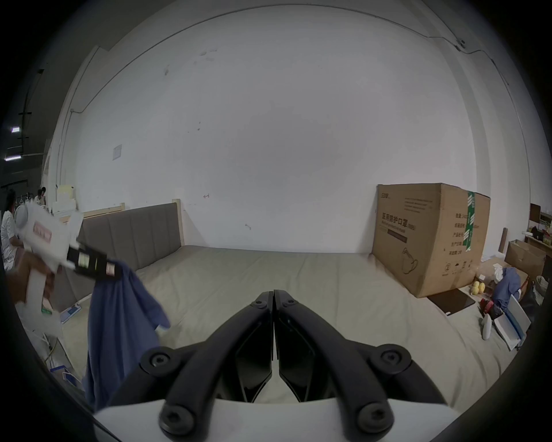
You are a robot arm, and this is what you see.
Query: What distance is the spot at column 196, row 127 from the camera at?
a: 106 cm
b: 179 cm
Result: a: 106 cm
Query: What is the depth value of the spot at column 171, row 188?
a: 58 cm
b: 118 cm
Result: b: 118 cm
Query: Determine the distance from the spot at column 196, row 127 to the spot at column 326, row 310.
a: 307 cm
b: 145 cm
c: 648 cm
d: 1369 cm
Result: b: 145 cm
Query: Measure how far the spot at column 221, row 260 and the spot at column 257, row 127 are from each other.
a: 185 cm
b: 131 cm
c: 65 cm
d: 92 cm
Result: d: 92 cm
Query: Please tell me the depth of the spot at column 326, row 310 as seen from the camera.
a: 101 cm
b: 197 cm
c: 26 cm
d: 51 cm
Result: d: 51 cm
